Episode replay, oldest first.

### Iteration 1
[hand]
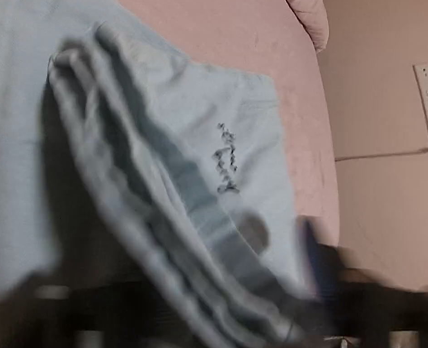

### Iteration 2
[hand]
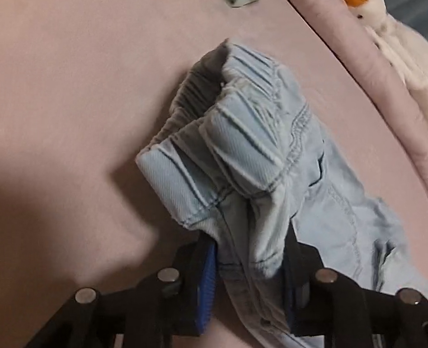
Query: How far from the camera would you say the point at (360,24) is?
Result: Looking through the camera, the point at (360,24) is about 507 mm away.
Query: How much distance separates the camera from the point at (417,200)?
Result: The depth of the point at (417,200) is 528 mm.
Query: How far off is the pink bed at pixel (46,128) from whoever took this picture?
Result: The distance from the camera to the pink bed at pixel (46,128) comes out to 116 mm.
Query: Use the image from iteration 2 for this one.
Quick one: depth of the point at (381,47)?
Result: The point at (381,47) is at a depth of 569 mm.
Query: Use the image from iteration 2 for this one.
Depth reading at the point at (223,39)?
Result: By my estimate, the point at (223,39) is 247 mm from the camera.
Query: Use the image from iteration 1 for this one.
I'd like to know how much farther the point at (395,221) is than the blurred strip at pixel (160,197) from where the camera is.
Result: Along the optical axis, the point at (395,221) is offset behind the blurred strip at pixel (160,197) by 857 mm.
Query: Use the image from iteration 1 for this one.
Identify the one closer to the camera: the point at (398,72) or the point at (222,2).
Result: Between the point at (398,72) and the point at (222,2), the one more in the foreground is the point at (222,2).
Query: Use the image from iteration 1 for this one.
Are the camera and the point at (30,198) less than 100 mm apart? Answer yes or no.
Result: yes
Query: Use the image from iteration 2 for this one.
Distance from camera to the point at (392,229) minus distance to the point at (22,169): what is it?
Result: Seen from the camera, the point at (392,229) lies further off than the point at (22,169) by about 186 mm.
